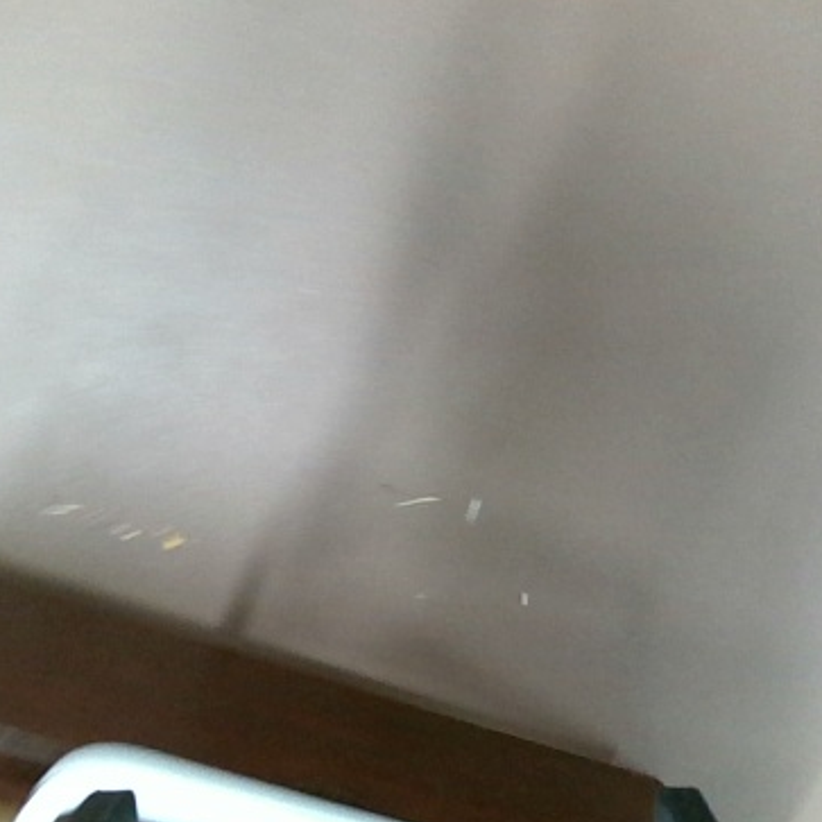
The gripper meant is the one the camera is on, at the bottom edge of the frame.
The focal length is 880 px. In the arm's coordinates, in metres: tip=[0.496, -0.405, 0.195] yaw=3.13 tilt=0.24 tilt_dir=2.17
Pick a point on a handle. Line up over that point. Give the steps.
Handle: pixel (186, 798)
Spot straight below the gripper: (357, 493)
Gap right in the picture ≈ -0.048 m
Gap up in the picture ≈ -0.027 m
Picture right, in the arm's axes = (cos(yaw), sin(yaw)) = (cos(3.13), sin(3.13)) = (-1.000, 0.012)
Picture up, in the arm's axes = (-sin(yaw), cos(yaw)) = (-0.012, -1.000)
Move = gap right × picture right + gap up × picture up = -0.048 × (-1.000, 0.012) + (-0.027) × (-0.012, -1.000) = (0.048, 0.026) m
New position = tip + move = (0.496, -0.405) + (0.048, 0.026) = (0.544, -0.379) m
Distance to move = √(0.048² + 0.026²) = 0.055 m
Lined up before moving (within 0.02 m)? 0.055 ≥ 0.02, so no
